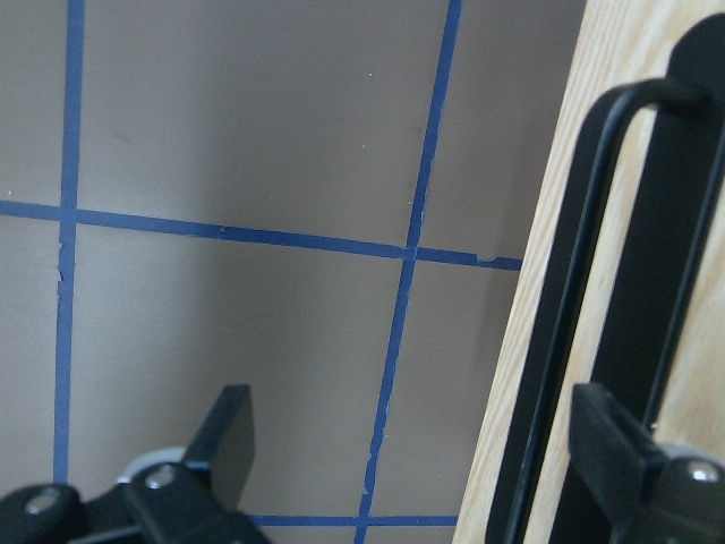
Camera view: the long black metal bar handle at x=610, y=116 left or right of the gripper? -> Hmm, right.
